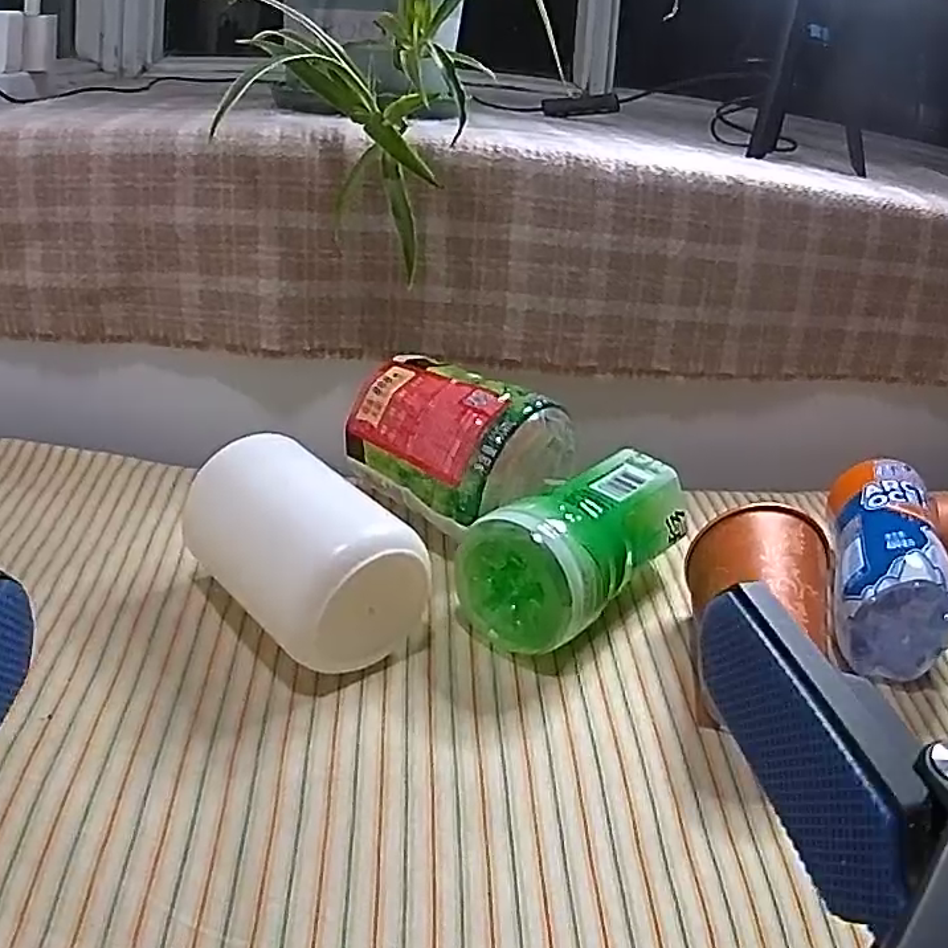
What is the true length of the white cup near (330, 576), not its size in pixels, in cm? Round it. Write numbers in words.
eleven centimetres
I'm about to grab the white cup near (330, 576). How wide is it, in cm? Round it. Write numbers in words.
seven centimetres
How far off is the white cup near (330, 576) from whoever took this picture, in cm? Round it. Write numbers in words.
twenty-nine centimetres
